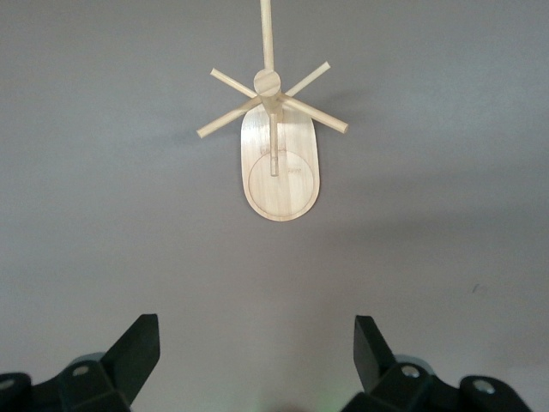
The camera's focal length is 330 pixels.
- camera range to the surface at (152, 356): 14.4 centimeters
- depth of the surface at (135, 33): 57.0 centimeters
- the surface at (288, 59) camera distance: 57.2 centimeters
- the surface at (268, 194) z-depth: 60.5 centimeters
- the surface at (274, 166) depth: 45.4 centimeters
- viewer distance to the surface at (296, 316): 65.5 centimeters
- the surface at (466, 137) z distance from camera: 58.7 centimeters
